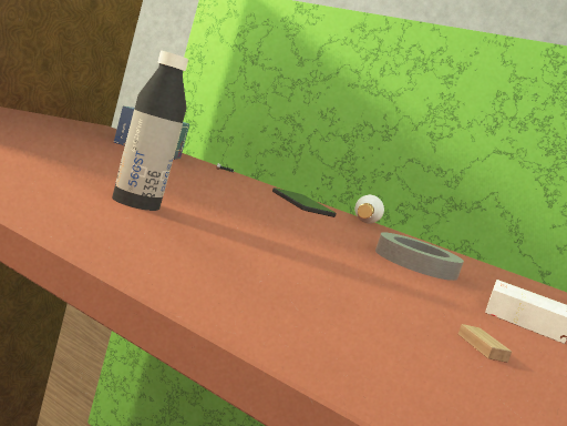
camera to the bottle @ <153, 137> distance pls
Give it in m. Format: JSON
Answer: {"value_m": 0.545}
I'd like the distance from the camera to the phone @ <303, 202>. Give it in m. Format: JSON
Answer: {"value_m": 0.935}
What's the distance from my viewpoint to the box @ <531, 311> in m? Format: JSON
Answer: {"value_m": 0.549}
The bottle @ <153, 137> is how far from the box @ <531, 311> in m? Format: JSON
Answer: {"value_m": 0.422}
